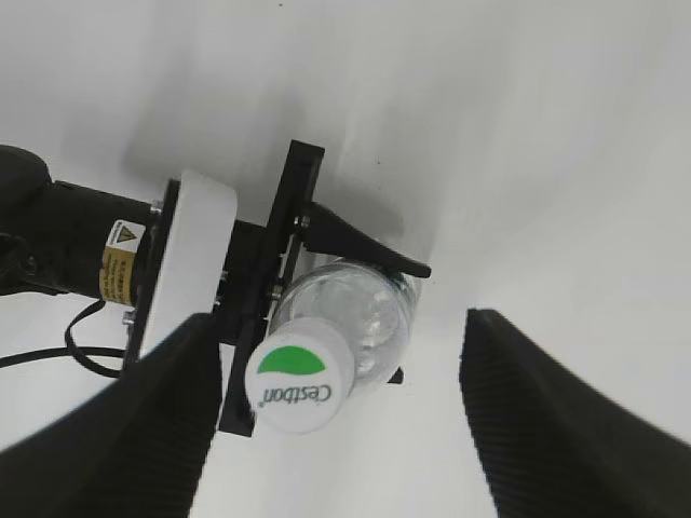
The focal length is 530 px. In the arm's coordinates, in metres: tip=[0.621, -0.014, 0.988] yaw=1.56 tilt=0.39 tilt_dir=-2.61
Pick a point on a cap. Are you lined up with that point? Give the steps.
Cap: pixel (299, 377)
Spot straight below the gripper: (398, 260)
Error right in the image ≈ -0.017 m
Error up in the image ≈ -0.016 m
Image right, in the arm's axes = (cos(yaw), sin(yaw)) = (cos(1.56), sin(1.56)) = (0.011, 1.000)
Image up, in the arm's axes = (-sin(yaw), cos(yaw)) = (-1.000, 0.011)
Move = error right × image right + error up × image up = -0.017 × (0.011, 1.000) + (-0.016) × (-1.000, 0.011) = (0.016, -0.017) m
New position = tip + move = (0.621, -0.014) + (0.016, -0.017) = (0.637, -0.031) m
Distance to move = √(0.016² + (-0.017)²) = 0.023 m
Lined up (within 0.02 m)? 0.023 ≥ 0.02, so no
